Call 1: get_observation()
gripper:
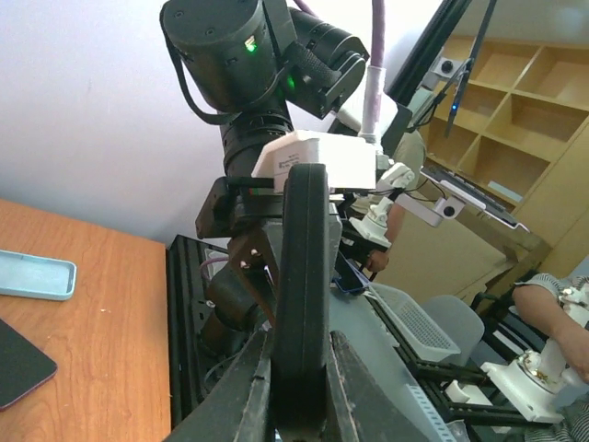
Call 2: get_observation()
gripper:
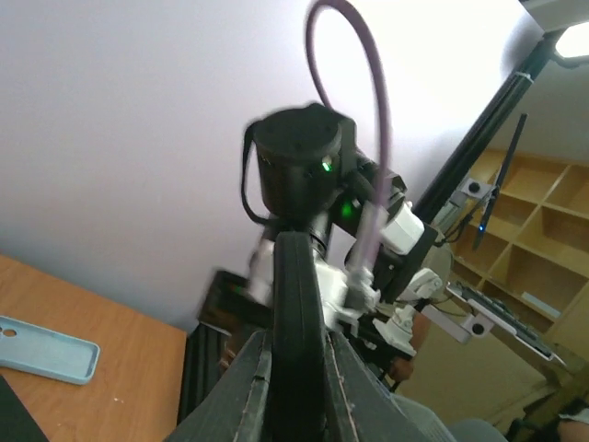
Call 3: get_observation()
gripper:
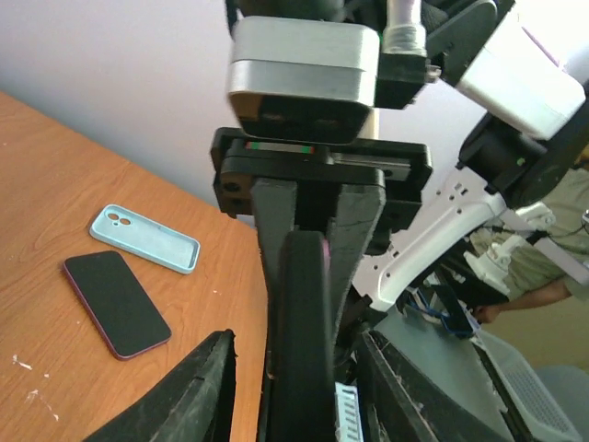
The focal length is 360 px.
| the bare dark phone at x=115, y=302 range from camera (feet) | 1.4 |
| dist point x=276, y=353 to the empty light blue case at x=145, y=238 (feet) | 1.6 |
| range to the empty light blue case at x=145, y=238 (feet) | 1.8 |
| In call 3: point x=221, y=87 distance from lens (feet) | 2.1 |
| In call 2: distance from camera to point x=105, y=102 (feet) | 2.1 |
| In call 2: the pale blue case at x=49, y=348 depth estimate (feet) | 1.6 |
